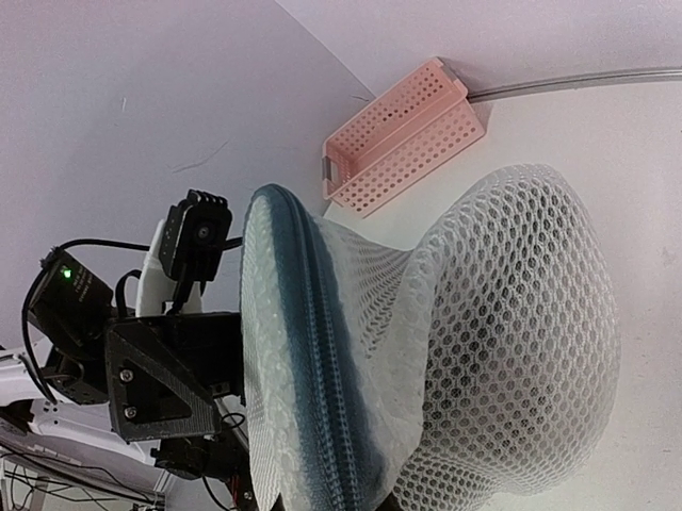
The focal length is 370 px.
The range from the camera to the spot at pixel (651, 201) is 11.2in.
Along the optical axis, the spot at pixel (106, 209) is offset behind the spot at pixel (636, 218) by 9.8in.
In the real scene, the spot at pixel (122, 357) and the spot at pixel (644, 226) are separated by 17.8in, point to point.
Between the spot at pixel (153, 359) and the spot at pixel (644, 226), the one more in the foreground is the spot at pixel (153, 359).
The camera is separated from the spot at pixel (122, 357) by 6.5in.
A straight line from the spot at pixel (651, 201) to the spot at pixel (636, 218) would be 1.1in long.
